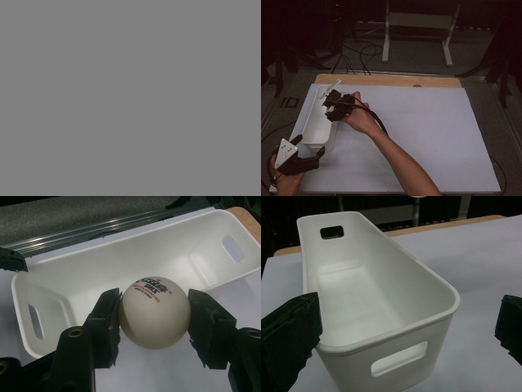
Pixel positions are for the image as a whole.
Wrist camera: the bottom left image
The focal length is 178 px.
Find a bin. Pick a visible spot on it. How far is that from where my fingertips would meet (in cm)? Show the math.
Where the fingertips would meet: at (149, 304), depth ≈ 11.2 cm
Bin: at (86, 269), depth ≈ 22.5 cm
Forward = object depth - fingertip depth = 22.5 - 11.2 = 11.3 cm
Right of the fingertips ≈ -7.2 cm
Down from the fingertips ≈ -3.7 cm
Total distance = √(forward² + right² + down²) = √(11.3² + (-7.2)² + (-3.7)²) = 13.9 cm
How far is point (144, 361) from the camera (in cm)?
24.2
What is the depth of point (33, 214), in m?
1.168
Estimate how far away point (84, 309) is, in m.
0.263
